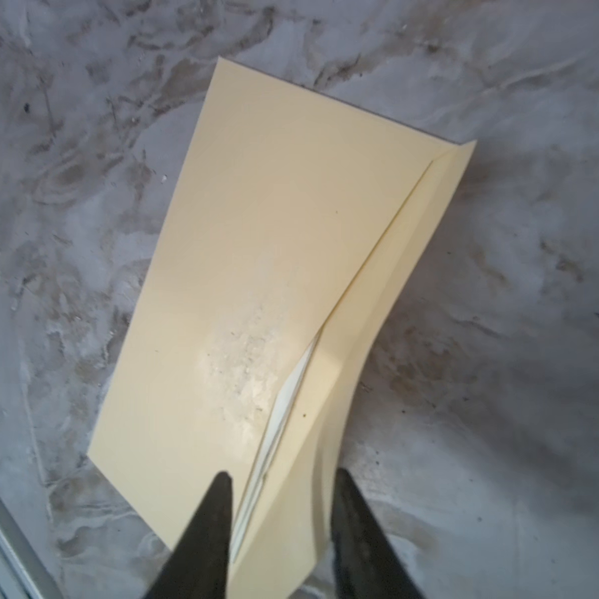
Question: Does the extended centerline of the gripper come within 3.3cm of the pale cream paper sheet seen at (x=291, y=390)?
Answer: yes

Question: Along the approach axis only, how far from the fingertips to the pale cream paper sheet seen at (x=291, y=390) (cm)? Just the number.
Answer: 5.2

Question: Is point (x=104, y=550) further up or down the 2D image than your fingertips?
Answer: down

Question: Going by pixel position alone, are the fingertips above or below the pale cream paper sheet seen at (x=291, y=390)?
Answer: below

